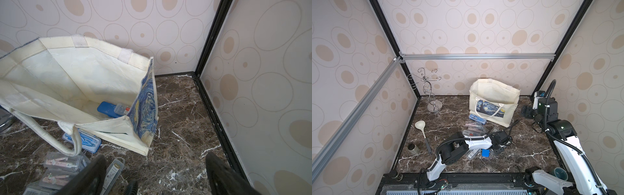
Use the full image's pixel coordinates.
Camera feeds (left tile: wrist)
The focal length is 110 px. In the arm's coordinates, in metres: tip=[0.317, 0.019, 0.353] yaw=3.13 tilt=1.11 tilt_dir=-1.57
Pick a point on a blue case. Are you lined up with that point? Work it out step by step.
Blue case: at (108, 109)
Spot straight below the gripper: (157, 178)
Gap right in the picture ≈ -0.213 m
Gap up in the picture ≈ 0.226 m
Picture right, in the arm's axes = (cos(yaw), sin(yaw)) = (cos(3.13), sin(3.13)) = (-1.000, 0.012)
Picture up, in the arm's axes = (-sin(yaw), cos(yaw)) = (-0.012, -1.000)
Move = gap right × picture right + gap up × picture up = -0.213 × (-1.000, 0.012) + 0.226 × (-0.012, -1.000) = (0.210, -0.229) m
Target = tip + move = (0.317, 0.019) + (0.210, -0.229) = (0.527, -0.210) m
Distance to move = √(0.210² + (-0.229)²) = 0.311 m
Lined up (within 0.02 m)? 0.311 ≥ 0.02, so no
